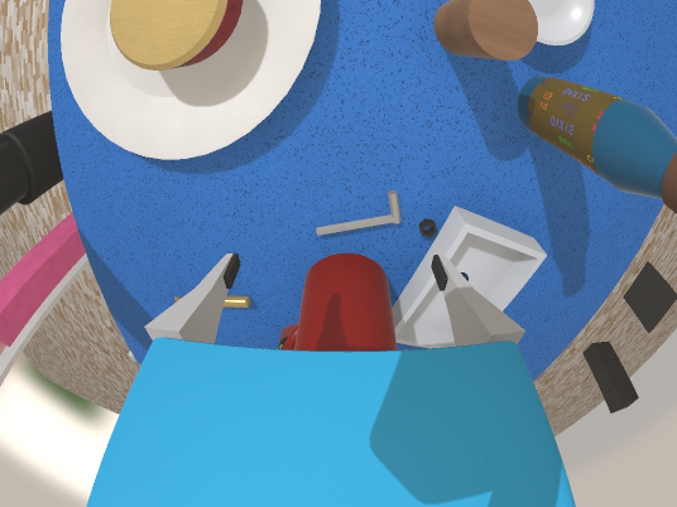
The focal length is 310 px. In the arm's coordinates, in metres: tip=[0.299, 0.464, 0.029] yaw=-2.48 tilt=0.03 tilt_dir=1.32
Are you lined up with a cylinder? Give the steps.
Cylinder: pixel (488, 24)
Spot straight below the gripper: (340, 166)
Offset right in the picture ≈ 0.069 m
Offset up in the picture ≈ 0.102 m
Picture right, in the arm's axes = (cos(yaw), sin(yaw)) = (cos(-2.48), sin(-2.48)) = (-0.789, -0.614)
Picture up, in the arm's axes = (-sin(yaw), cos(yaw)) = (0.614, -0.789)
Move = offset right × picture right + offset up × picture up = 0.069 × (-0.789, -0.614) + 0.102 × (0.614, -0.789) = (0.008, -0.123) m
New position = tip + move = (0.299, 0.464) + (0.008, -0.123) = (0.307, 0.341) m
Length of the move = √(0.008² + (-0.123)²) = 0.123 m
Lined up (within 0.02 m)? 0.123 ≥ 0.02, so no
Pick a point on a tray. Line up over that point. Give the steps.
Tray: pixel (480, 268)
Spot straight below the gripper: (340, 166)
Offset right in the picture ≈ 0.131 m
Offset up in the picture ≈ -0.091 m
Picture right, in the arm's axes = (cos(yaw), sin(yaw)) = (cos(-2.48), sin(-2.48)) = (-0.789, -0.614)
Picture up, in the arm's axes = (-sin(yaw), cos(yaw)) = (0.614, -0.789)
Move = offset right × picture right + offset up × picture up = 0.131 × (-0.789, -0.614) + (-0.091) × (0.614, -0.789) = (-0.159, -0.009) m
New position = tip + move = (0.299, 0.464) + (-0.159, -0.009) = (0.140, 0.455) m
Length of the move = √((-0.159)² + (-0.009)²) = 0.159 m
Lined up before the move (within 0.02 m)? 0.159 ≥ 0.02, so no
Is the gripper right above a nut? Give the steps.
Nut: pixel (430, 231)
Spot straight below the gripper: (340, 166)
Offset right in the picture ≈ 0.073 m
Offset up in the picture ≈ -0.052 m
Picture right, in the arm's axes = (cos(yaw), sin(yaw)) = (cos(-2.48), sin(-2.48)) = (-0.789, -0.614)
Picture up, in the arm's axes = (-sin(yaw), cos(yaw)) = (0.614, -0.789)
Move = offset right × picture right + offset up × picture up = 0.073 × (-0.789, -0.614) + (-0.052) × (0.614, -0.789) = (-0.090, -0.004) m
New position = tip + move = (0.299, 0.464) + (-0.090, -0.004) = (0.209, 0.460) m
Length of the move = √((-0.090)² + (-0.004)²) = 0.090 m
Lined up (within 0.02 m)? 0.090 ≥ 0.02, so no
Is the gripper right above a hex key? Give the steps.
Hex key: pixel (368, 222)
Spot straight below the gripper: (340, 166)
Offset right in the picture ≈ 0.022 m
Offset up in the picture ≈ -0.043 m
Picture right, in the arm's axes = (cos(yaw), sin(yaw)) = (cos(-2.48), sin(-2.48)) = (-0.789, -0.614)
Picture up, in the arm's axes = (-sin(yaw), cos(yaw)) = (0.614, -0.789)
Move = offset right × picture right + offset up × picture up = 0.022 × (-0.789, -0.614) + (-0.043) × (0.614, -0.789) = (-0.044, 0.020) m
New position = tip + move = (0.299, 0.464) + (-0.044, 0.020) = (0.255, 0.484) m
Length of the move = √((-0.044)² + 0.020²) = 0.048 m
Lined up (within 0.02 m)? 0.048 ≥ 0.02, so no
